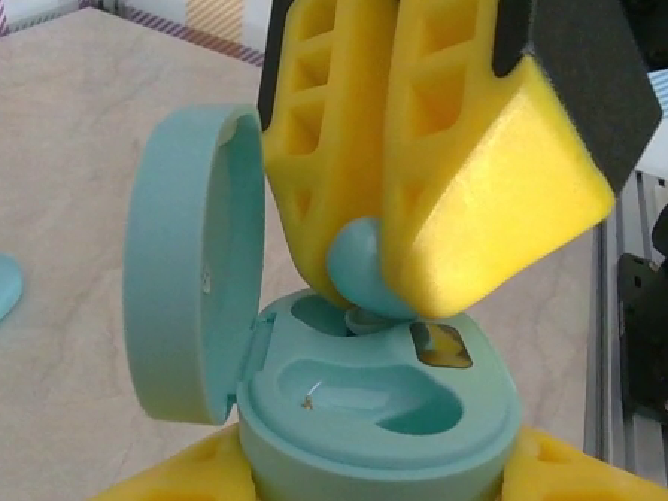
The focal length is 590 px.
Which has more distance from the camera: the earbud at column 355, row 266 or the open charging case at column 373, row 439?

the earbud

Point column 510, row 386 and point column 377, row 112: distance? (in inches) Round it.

2 inches

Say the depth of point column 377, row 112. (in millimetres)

107 millimetres

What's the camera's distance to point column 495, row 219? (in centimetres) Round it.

9 centimetres

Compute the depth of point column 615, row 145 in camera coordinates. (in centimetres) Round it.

9 centimetres

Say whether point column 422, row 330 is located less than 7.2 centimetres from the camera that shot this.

nope

